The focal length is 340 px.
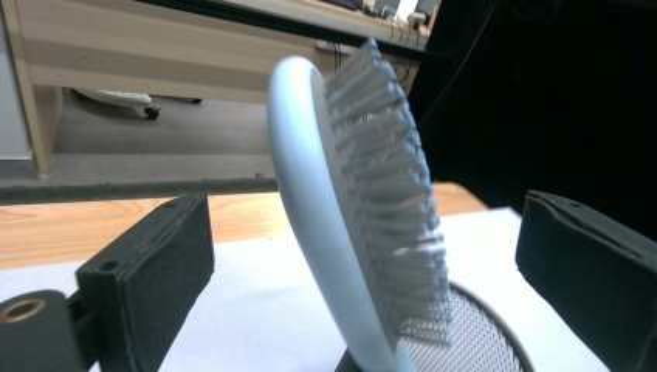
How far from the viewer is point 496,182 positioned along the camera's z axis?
1.355m

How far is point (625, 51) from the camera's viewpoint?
95.4cm

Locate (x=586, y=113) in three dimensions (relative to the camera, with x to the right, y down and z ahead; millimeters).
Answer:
(817, -229, 1059)

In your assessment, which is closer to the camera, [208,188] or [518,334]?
[518,334]

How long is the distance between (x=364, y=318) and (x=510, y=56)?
1.435m

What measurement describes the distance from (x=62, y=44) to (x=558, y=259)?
4.337 feet

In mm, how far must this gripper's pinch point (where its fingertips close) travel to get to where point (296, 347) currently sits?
172

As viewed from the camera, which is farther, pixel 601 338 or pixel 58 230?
pixel 58 230

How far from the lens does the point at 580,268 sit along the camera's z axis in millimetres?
73

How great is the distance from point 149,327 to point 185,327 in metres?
0.191

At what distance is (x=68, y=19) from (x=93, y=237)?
1013mm

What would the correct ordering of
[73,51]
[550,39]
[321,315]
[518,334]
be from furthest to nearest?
1. [550,39]
2. [73,51]
3. [518,334]
4. [321,315]

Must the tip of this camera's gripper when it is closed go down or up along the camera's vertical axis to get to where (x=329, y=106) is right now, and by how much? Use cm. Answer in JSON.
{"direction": "up", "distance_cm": 2.8}

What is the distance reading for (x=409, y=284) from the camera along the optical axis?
102 mm

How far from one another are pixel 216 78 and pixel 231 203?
1.017 metres

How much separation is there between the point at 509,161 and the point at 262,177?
3.394 feet

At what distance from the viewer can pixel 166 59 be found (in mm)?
1138

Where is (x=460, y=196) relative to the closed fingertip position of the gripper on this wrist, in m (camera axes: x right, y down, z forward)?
(0.211, 0.009, 0.449)

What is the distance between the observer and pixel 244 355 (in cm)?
22.6

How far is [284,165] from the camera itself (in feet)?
0.262

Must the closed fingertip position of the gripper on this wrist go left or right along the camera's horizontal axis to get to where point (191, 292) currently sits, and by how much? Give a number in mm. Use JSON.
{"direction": "left", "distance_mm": 43}

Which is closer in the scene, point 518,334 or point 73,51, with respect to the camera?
point 518,334

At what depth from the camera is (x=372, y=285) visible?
97mm

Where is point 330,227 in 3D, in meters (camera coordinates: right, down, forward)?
(0.000, 0.010, 0.083)

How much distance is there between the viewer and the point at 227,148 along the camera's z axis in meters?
1.664

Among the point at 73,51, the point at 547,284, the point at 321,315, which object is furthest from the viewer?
the point at 73,51

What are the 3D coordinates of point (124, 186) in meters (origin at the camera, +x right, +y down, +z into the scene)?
(-0.759, 0.003, 1.240)
